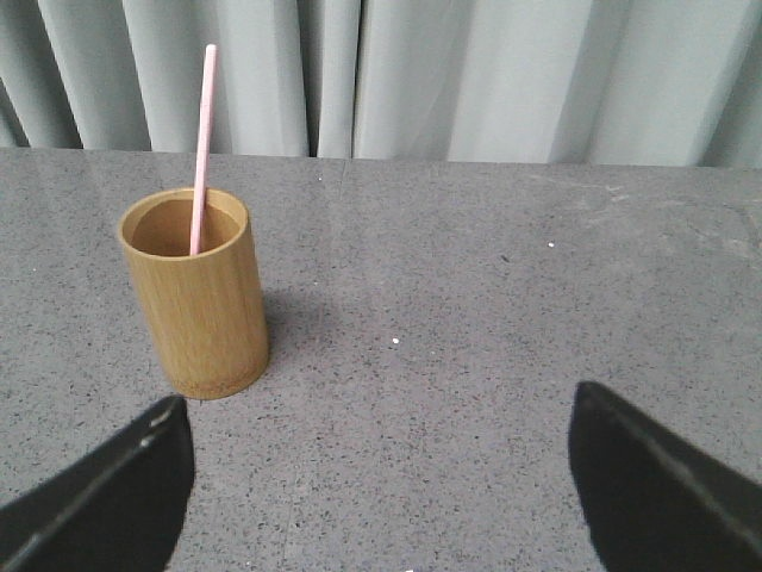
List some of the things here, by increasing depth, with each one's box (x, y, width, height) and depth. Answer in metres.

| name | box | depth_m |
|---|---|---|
| brown cup | [118, 188, 150, 211] | 0.364 |
| pink straw | [189, 44, 28, 211] | 0.389 |
| white curtain | [0, 0, 762, 167] | 0.662 |

